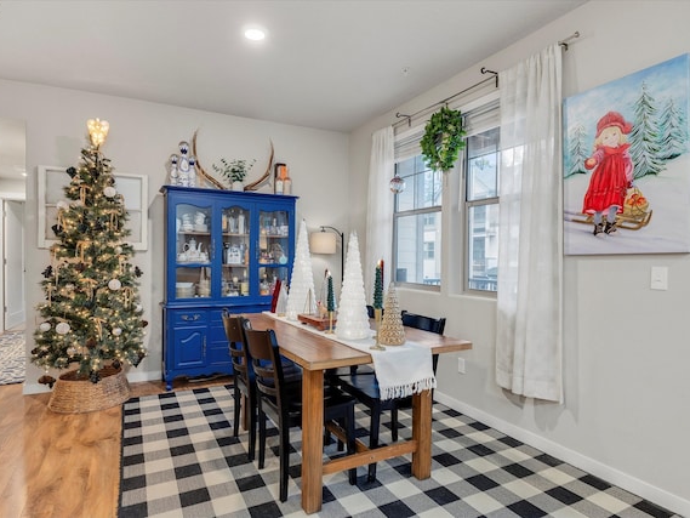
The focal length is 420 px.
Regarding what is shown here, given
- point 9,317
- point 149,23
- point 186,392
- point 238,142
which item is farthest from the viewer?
point 9,317

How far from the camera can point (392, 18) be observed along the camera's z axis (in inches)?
104

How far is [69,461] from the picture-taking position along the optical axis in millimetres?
2417

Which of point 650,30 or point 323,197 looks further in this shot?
point 323,197

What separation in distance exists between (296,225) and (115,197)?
6.14 ft

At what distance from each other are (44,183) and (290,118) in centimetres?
241

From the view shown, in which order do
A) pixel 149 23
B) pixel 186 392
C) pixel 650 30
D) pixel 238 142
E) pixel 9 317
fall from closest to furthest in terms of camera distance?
pixel 650 30, pixel 149 23, pixel 186 392, pixel 238 142, pixel 9 317

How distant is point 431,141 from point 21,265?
24.6ft

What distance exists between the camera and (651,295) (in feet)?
7.19

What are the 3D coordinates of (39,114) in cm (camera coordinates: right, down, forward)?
(-271, -128, 363)

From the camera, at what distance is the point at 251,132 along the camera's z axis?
4545 millimetres

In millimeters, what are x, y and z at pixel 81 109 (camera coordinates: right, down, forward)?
(-2416, -1368, 3778)

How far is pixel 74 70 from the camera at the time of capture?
334 centimetres

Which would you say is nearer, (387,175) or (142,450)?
(142,450)

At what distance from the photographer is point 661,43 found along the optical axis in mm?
2158

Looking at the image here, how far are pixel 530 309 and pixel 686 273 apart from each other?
2.62 ft

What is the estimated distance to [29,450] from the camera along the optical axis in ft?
8.36

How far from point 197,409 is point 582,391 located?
8.89 feet

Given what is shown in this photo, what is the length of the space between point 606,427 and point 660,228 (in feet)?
3.67

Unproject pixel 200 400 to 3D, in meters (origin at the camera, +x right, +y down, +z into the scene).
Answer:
(-1.21, 1.19, 3.49)

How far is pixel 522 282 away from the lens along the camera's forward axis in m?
2.71

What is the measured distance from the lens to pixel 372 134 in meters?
4.56
